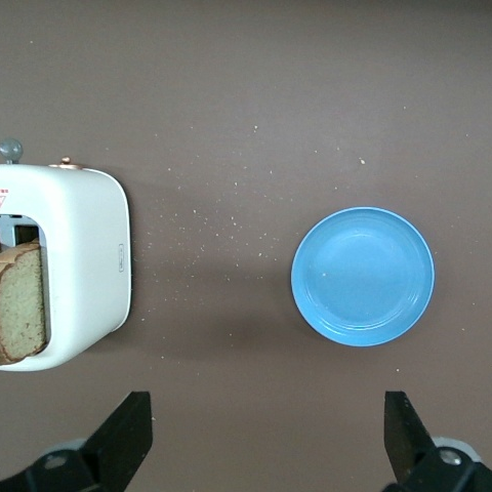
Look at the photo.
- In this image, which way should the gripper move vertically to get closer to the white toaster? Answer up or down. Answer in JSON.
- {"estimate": "up"}
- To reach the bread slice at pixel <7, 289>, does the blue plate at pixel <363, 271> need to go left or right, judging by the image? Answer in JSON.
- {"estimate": "left"}
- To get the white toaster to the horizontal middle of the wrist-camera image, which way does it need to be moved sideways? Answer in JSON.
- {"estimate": "right"}
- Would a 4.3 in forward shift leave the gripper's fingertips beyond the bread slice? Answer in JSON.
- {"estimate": false}
